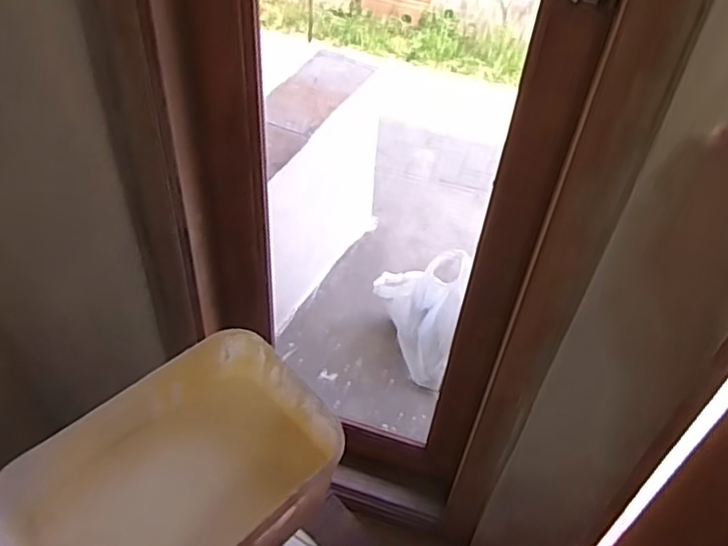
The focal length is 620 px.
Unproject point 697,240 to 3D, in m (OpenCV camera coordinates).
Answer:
(0.260, -0.025, 0.475)

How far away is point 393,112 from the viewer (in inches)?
101.13

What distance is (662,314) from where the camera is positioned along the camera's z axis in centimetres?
54.4

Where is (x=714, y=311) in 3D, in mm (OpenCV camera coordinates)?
(299, 33, 521)

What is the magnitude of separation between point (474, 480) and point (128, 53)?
2.118 ft

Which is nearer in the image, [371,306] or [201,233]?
[201,233]

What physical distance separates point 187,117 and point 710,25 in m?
0.459

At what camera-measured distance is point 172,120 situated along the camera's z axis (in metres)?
0.607

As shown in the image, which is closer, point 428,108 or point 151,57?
point 151,57

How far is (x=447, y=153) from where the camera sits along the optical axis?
2501 mm

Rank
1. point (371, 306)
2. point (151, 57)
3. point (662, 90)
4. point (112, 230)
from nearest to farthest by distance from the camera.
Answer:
point (662, 90) → point (151, 57) → point (112, 230) → point (371, 306)

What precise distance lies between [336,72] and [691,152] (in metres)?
1.334

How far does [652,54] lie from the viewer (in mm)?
420

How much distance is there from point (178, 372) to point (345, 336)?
3.820 ft

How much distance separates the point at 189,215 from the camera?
27.26 inches

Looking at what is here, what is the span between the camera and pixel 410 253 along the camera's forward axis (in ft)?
6.447

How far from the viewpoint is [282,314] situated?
1.571 meters

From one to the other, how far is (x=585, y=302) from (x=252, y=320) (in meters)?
0.452

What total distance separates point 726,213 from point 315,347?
1.209 m

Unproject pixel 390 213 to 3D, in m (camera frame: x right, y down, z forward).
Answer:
(0.091, -0.203, 2.099)

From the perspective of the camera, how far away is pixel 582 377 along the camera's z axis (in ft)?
2.042

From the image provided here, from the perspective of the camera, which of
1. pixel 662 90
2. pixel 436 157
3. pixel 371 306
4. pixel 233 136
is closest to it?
pixel 662 90

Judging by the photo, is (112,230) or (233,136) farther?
(112,230)
